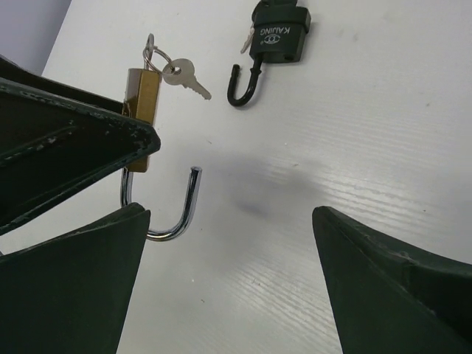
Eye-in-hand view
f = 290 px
Prompt: In a straight line, how far is the silver key located at (182, 77) from the fingertips, in inches? No need to be exact. Answer in JSON.
Response: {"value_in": 3}

Prompt: In a straight line, how far is the brass padlock located at (141, 96) from the fingertips, in inches? No need to be exact. Answer in JSON.
Response: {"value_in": 3}

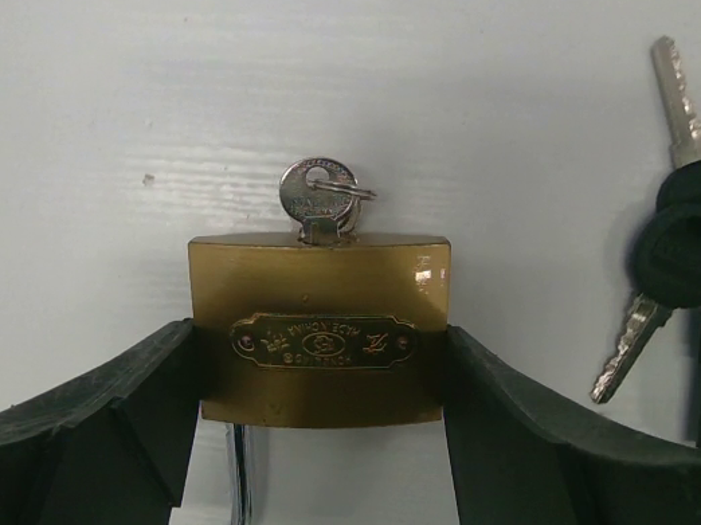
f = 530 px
Prompt: In a straight line, how far is the silver key located at (692, 142) from the fingertips, in inches? No need to be exact. Answer in JSON.
Response: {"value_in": 5}

